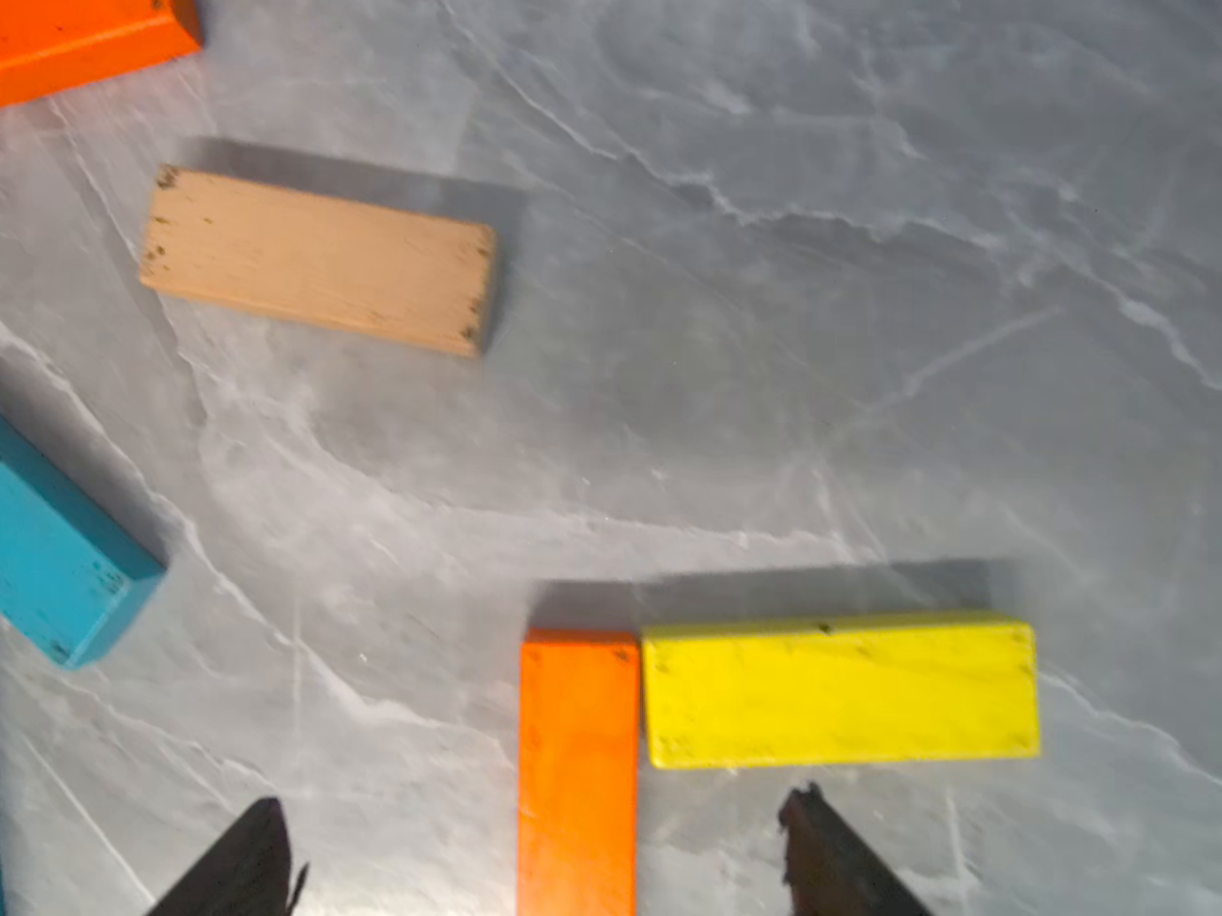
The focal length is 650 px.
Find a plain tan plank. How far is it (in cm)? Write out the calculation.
Location: (265, 249)
Opposite edges: (147, 228), (489, 292)
Apparent span = sqrt((489 - 147)^2 + (292 - 228)^2) = 348 px
Real span: about 9.2 cm
Depth = focal length * real span / apparent span = 650 * 9.2 / 348 = 17.2 cm
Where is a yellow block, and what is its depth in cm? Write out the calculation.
Location: (897, 687)
Opposite edges: (644, 696), (1035, 683)
Apparent span = sqrt((1035 - 644)^2 + (696 - 683)^2) = 391 px
Real span: about 9.1 cm
Depth = focal length * real span / apparent span = 650 * 9.1 / 391 = 15.1 cm
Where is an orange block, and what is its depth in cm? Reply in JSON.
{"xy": [72, 8], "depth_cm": 17.2}
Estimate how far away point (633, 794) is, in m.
0.158
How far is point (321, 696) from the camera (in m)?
0.178
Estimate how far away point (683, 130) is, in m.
0.175
